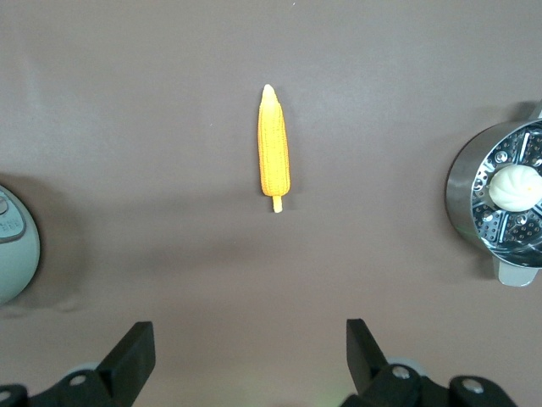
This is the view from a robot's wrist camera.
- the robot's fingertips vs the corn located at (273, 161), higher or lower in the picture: Lower.
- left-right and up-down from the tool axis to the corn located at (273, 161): Right: 1.6 centimeters, up: 8.6 centimeters.
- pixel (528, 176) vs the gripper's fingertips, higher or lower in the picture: Higher.
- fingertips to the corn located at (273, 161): 39.1 centimeters.
